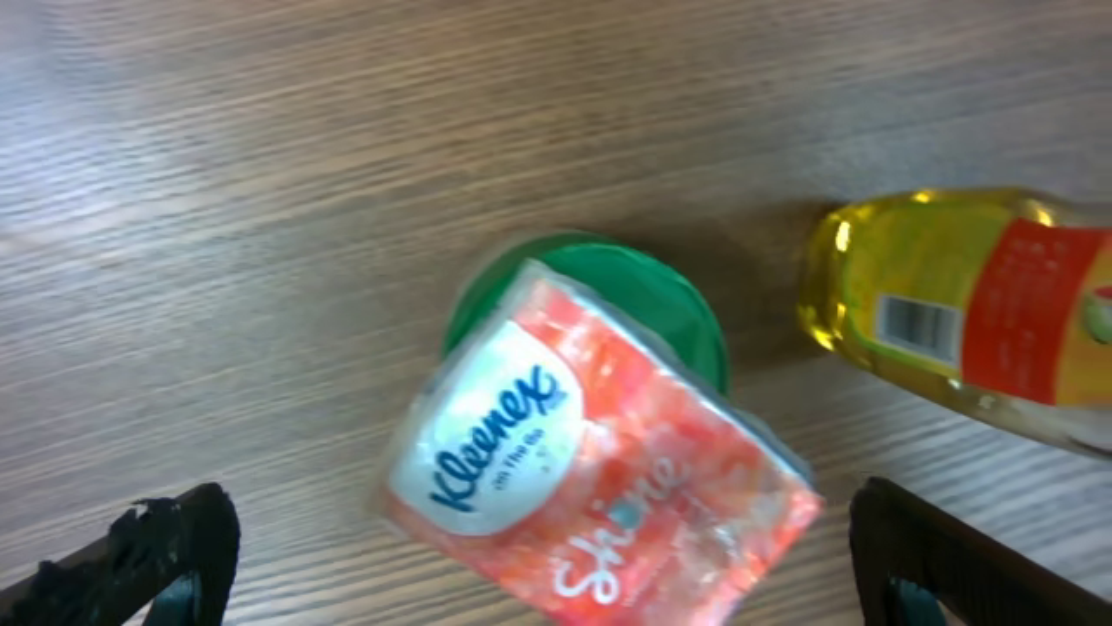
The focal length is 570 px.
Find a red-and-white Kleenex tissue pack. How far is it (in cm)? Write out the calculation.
Pixel: (591, 461)
Opposite edges: (504, 587), (685, 373)
Apparent size = √((685 − 504)² + (587 − 373)²) = 280 px
True size ≈ 5.1 cm
Distance from the camera = focal length × true size ÷ apparent size = 570 × 5.1 ÷ 280 = 10.4 cm
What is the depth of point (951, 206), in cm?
16.4
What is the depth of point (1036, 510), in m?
0.26
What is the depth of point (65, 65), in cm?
17.6
